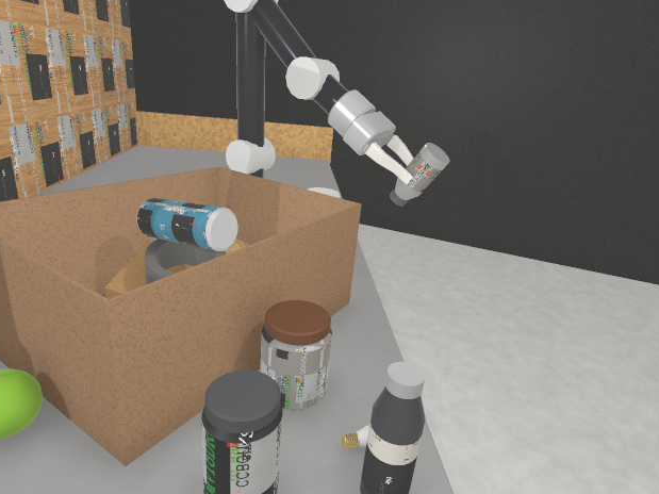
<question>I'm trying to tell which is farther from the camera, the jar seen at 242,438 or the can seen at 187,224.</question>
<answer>can</answer>
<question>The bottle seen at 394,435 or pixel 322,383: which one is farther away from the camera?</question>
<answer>pixel 322,383</answer>
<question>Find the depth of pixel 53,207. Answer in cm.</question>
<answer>56.5</answer>
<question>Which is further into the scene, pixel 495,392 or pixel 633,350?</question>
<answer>pixel 633,350</answer>
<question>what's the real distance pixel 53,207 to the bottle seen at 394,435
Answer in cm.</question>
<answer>50.8</answer>
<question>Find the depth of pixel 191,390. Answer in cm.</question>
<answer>44.1</answer>
